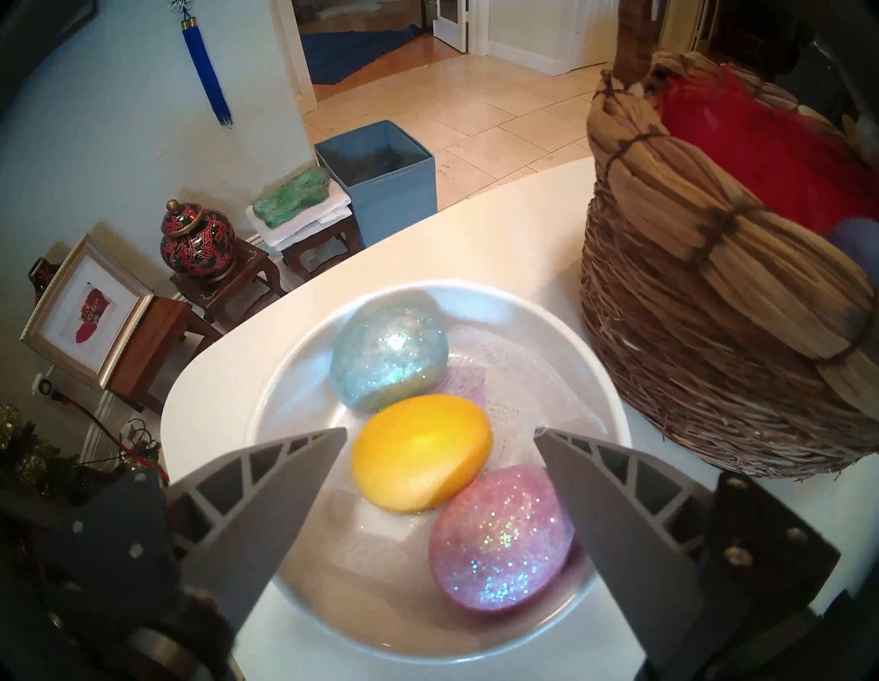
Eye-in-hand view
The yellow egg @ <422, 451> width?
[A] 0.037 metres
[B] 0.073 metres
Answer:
A
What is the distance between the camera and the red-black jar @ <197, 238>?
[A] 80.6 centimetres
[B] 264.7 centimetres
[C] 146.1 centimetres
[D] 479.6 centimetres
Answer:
A
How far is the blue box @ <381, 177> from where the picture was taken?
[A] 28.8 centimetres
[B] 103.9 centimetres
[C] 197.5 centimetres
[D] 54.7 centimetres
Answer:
B
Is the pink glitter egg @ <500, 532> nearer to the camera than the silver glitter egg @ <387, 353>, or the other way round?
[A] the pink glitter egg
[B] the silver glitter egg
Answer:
A
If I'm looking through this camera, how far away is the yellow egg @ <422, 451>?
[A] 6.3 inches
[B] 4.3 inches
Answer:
B
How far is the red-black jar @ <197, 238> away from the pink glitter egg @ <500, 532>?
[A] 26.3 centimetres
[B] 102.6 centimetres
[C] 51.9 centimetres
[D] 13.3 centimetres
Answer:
B
